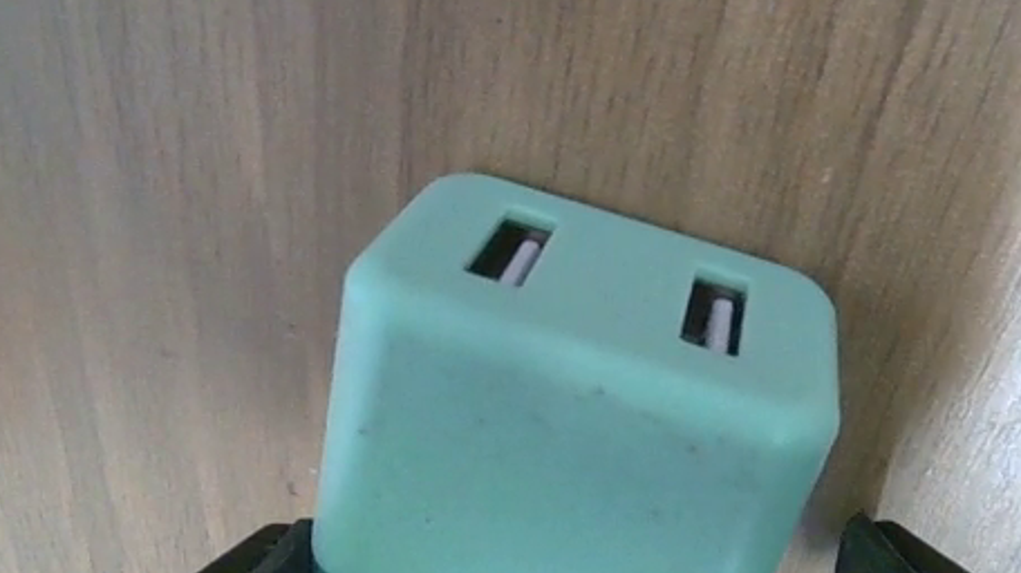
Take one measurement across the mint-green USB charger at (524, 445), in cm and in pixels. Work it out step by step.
Physical size ≈ 3.8 cm
Endpoints: (336, 378), (787, 540)
Size in the image = sqrt((787 - 336)^2 + (540 - 378)^2) = 479 px
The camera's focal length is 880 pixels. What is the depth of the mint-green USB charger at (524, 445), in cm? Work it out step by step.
Depth = focal length * physical size / size in the image = 880 * 3.8 / 479 = 7.0 cm
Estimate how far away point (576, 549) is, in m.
0.071
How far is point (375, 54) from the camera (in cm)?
8.3
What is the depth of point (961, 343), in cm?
8.4
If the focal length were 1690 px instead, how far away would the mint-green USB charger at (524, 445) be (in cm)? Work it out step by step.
Depth = focal length * physical size / size in the image = 1690 * 3.8 / 479 = 13.4 cm
